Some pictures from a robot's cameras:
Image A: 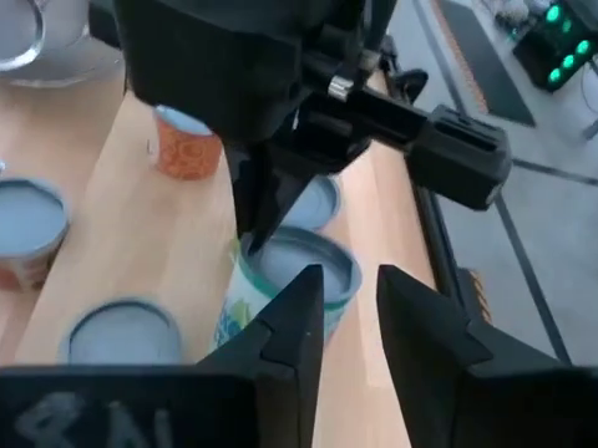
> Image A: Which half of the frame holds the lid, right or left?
left
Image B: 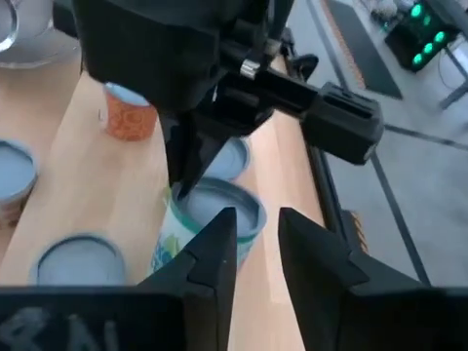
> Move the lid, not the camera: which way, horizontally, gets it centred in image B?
right
